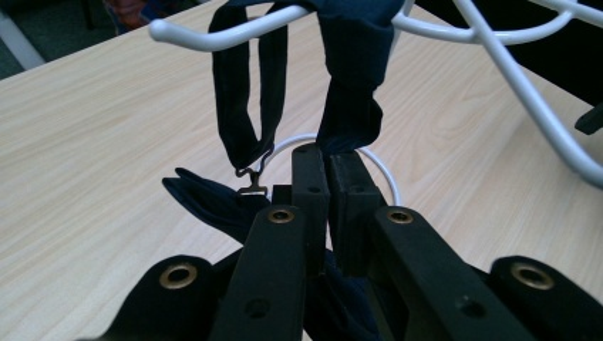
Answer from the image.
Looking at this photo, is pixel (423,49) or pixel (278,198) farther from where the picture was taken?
pixel (423,49)
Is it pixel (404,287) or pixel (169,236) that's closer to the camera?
pixel (404,287)
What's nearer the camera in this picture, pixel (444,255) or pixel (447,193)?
pixel (444,255)
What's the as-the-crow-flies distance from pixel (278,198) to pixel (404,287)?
46 mm
